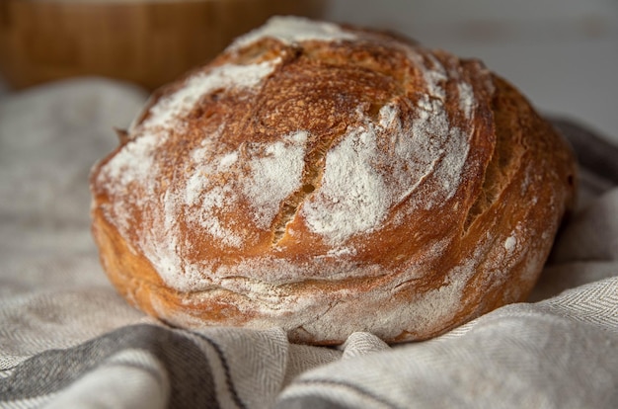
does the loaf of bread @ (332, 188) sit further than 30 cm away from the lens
Yes.
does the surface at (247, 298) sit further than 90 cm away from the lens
No.
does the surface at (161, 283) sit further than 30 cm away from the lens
Yes.
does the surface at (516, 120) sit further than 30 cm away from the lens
Yes.
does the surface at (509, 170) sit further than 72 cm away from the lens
No.
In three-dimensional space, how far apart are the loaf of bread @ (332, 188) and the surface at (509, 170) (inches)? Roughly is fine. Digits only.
4
